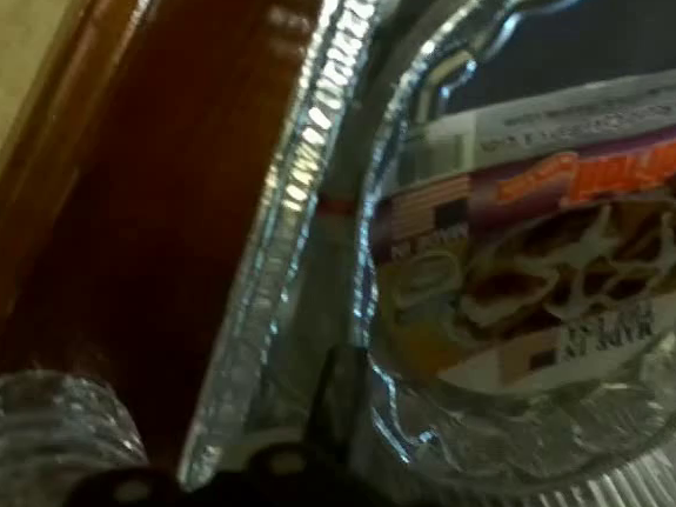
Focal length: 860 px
Give a pixel on the round foil pan, and its distance along the optical axis in inches. Answer "n/a" if you can't see it.
(394, 154), 11 inches
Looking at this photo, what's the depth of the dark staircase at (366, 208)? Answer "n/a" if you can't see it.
n/a
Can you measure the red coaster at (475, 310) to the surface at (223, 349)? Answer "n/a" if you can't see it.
n/a
